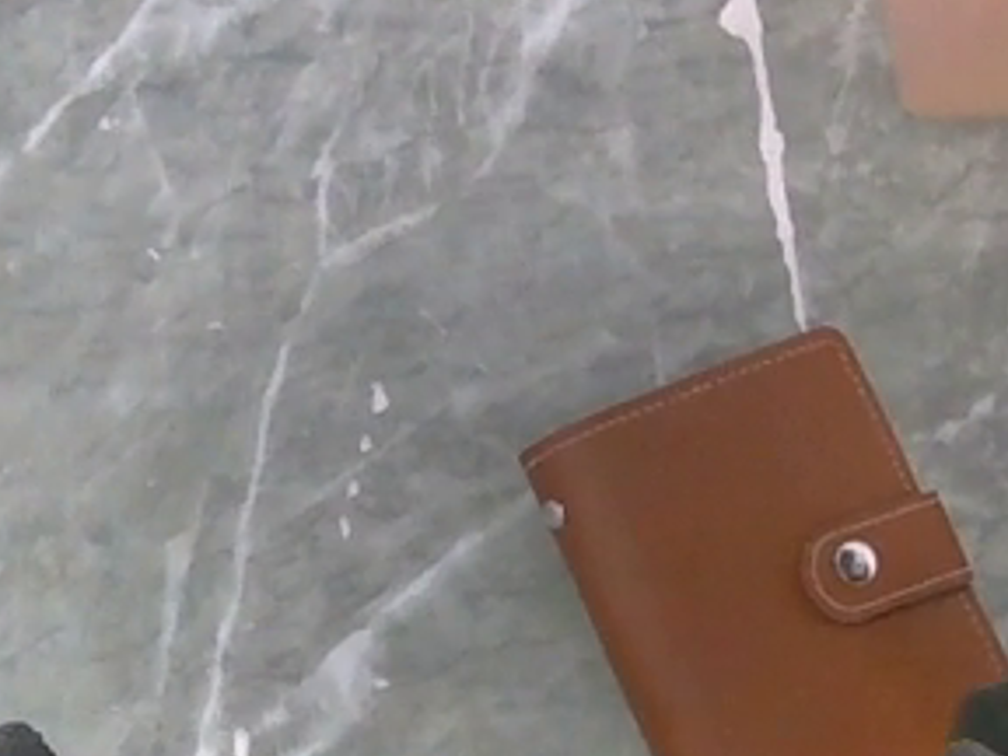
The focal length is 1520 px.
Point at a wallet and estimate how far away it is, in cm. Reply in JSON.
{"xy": [764, 551], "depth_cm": 32.5}
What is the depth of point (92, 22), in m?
0.35
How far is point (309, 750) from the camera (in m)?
0.32
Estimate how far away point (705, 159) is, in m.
0.36
